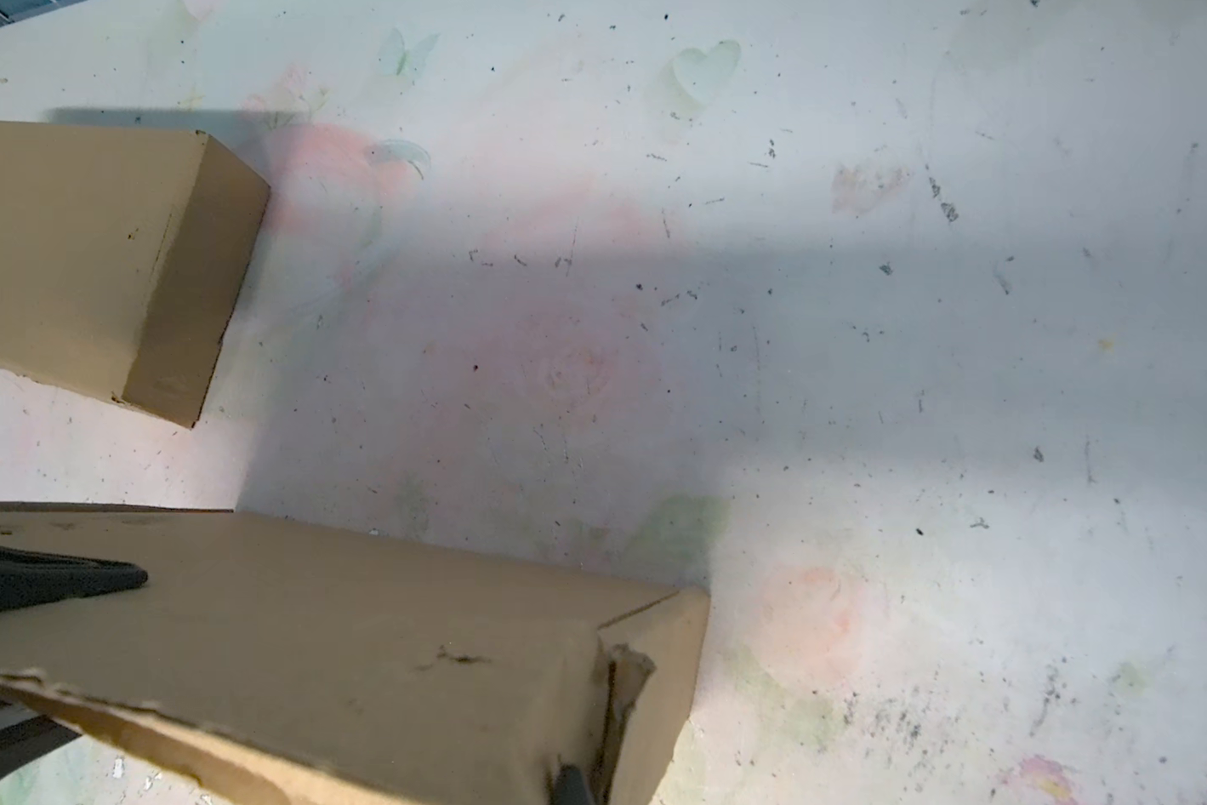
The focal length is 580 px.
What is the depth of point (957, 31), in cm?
25.7
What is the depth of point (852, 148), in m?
0.26
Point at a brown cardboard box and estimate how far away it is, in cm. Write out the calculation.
Pixel: (83, 258)
Endpoints: (44, 381), (126, 129)
Apparent size = √((126 - 44)² + (381 - 129)²) = 265 px
Real size ≈ 16.2 cm
Depth = focal length · real size / apparent size = 580 · 16.2 / 265 = 35.5 cm
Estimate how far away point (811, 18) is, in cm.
28.1
